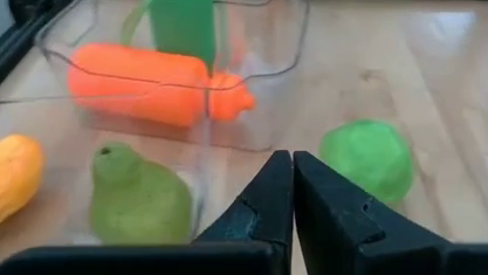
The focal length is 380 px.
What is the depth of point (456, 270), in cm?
3.5
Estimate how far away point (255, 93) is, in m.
0.39
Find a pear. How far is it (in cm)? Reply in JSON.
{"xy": [142, 199], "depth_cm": 27.4}
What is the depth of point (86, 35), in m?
0.56
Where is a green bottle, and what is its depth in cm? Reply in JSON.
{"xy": [180, 9], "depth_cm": 38.8}
